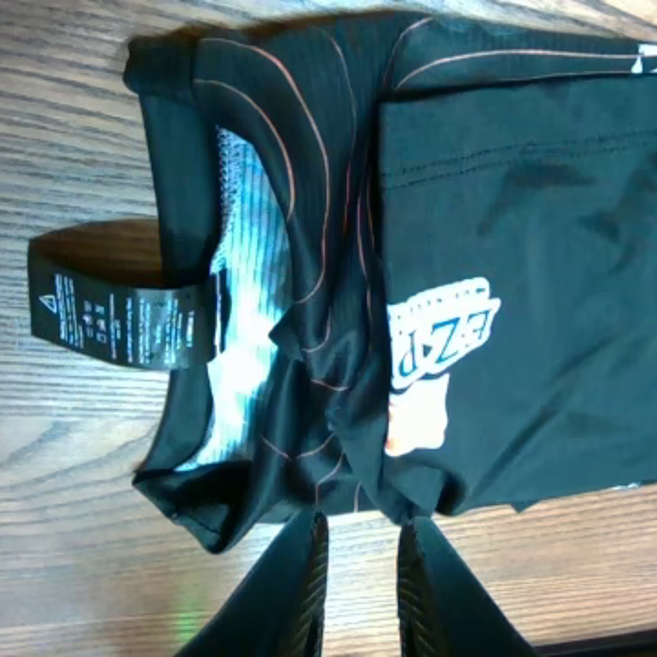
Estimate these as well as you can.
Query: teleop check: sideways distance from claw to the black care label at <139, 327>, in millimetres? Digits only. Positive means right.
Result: -60
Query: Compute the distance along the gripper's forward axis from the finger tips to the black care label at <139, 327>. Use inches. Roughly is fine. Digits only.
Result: 3
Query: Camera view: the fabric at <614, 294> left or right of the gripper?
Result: right
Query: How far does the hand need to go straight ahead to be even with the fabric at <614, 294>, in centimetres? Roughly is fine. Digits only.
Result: 11
